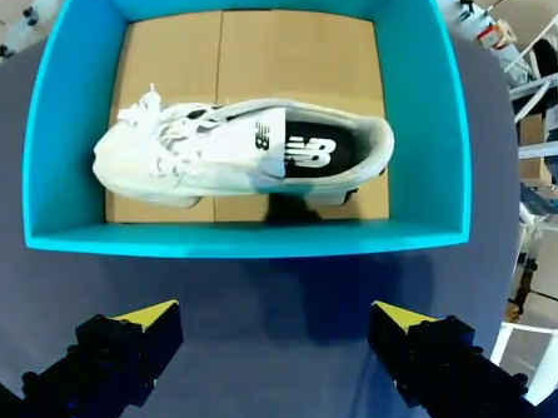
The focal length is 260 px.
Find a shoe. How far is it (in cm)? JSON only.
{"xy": [174, 155], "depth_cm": 19.8}
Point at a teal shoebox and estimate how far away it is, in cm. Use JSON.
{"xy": [407, 20], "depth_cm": 21.2}
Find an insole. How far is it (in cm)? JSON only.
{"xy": [318, 152], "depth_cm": 24.9}
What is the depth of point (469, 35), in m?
0.307
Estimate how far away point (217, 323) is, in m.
0.302
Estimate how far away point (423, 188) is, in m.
0.235
